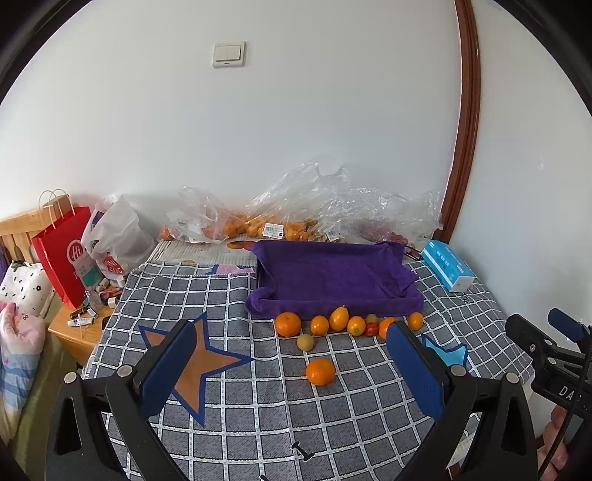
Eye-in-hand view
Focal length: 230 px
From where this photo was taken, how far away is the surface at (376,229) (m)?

In this image, the depth of the surface at (376,229) is roughly 0.586 m.

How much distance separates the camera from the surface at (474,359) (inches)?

In this image, the depth of the surface at (474,359) is roughly 11.6 in.

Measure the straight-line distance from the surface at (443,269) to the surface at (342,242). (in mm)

The Euclidean distance from the surface at (443,269) to the surface at (342,242) measures 282 mm.

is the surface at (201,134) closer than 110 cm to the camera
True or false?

True.

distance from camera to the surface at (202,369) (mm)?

The range from the camera to the surface at (202,369) is 278 mm.

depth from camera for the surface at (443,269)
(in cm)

In this image, the depth of the surface at (443,269) is roughly 49.1 cm.

